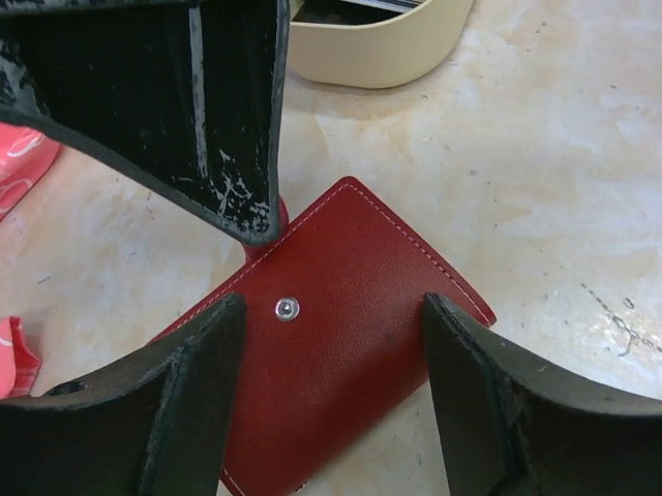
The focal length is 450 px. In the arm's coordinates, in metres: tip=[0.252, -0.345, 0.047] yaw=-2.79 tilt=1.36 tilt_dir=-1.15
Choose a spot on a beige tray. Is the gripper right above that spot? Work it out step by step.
Beige tray: pixel (371, 56)
Going straight down, the gripper lands at: (338, 312)
Error right in the image ≈ 0.019 m
Error up in the image ≈ 0.119 m
Image right, in the arm's axes = (cos(yaw), sin(yaw)) = (cos(-2.79), sin(-2.79)) = (-0.939, -0.344)
Image up, in the arm's axes = (-sin(yaw), cos(yaw)) = (0.344, -0.939)
Move = error right × image right + error up × image up = 0.019 × (-0.939, -0.344) + 0.119 × (0.344, -0.939) = (0.023, -0.118) m
Target = tip + move = (0.252, -0.345) + (0.023, -0.118) = (0.275, -0.463) m
Distance to move = √(0.023² + (-0.118)²) = 0.120 m
Lined up (within 0.02 m)? 0.120 ≥ 0.02, so no
